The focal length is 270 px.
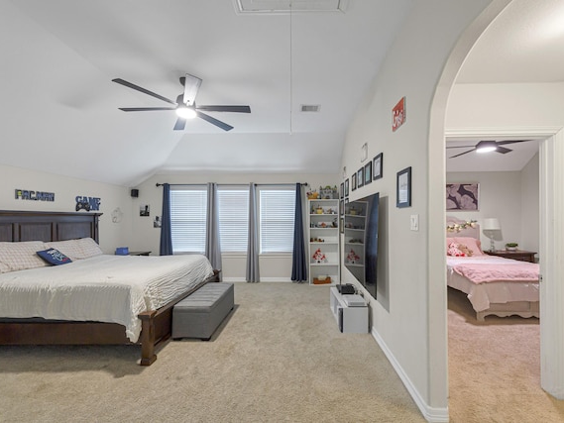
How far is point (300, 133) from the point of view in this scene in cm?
485

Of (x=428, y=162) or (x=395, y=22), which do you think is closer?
(x=428, y=162)

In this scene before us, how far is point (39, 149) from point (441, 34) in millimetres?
4487

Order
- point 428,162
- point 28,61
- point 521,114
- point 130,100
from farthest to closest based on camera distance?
point 130,100 → point 28,61 → point 521,114 → point 428,162

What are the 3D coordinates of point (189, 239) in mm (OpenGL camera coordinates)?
(-2005, -610, -5891)

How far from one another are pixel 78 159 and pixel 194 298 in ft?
9.40

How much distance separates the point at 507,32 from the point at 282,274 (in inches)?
196

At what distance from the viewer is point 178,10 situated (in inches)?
79.9

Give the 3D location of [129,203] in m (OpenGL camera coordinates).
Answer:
(-3.28, 0.17, -5.86)

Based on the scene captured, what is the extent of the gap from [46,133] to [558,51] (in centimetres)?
496

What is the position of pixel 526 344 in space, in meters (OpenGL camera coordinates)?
(2.60, -1.41, -2.73)

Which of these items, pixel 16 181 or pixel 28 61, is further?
pixel 16 181

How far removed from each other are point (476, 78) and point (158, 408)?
11.3 feet

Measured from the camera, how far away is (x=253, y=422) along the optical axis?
176cm

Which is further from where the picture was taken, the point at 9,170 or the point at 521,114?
the point at 9,170

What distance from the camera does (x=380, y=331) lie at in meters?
2.71

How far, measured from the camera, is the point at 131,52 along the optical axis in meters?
2.55

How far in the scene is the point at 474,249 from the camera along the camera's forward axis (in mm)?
4912

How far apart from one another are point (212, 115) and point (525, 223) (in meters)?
6.27

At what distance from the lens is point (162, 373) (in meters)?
2.33

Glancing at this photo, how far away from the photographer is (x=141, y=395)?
205cm

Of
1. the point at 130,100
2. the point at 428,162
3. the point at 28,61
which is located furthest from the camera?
the point at 130,100

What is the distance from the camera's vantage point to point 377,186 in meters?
2.83
